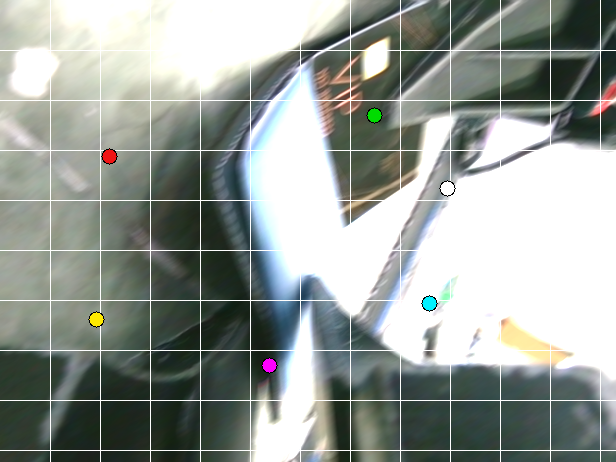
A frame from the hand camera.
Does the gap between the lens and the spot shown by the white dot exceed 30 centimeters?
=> yep
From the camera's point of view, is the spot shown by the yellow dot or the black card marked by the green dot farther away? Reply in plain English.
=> Of the black card marked by the green dot and the spot shown by the yellow dot, the one farther from the camera is the black card marked by the green dot.
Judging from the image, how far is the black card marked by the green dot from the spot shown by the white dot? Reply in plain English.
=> The distance from the black card marked by the green dot to the spot shown by the white dot is 28.8 centimeters.
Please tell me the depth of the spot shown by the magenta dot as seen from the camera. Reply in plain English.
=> From the lens, the spot shown by the magenta dot is about 12.3 centimeters away.
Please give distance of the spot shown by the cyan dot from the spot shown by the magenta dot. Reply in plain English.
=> A string stretched from the spot shown by the cyan dot to the spot shown by the magenta dot would measure 66.9 centimeters.
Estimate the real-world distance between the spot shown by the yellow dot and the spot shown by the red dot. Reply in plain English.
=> The spot shown by the yellow dot and the spot shown by the red dot are 3.6 centimeters apart.
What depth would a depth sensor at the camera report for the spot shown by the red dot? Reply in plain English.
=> The camera is separated from the spot shown by the red dot by 8.0 centimeters.
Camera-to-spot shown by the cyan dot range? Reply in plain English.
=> The depth of the spot shown by the cyan dot is 74.5 centimeters.
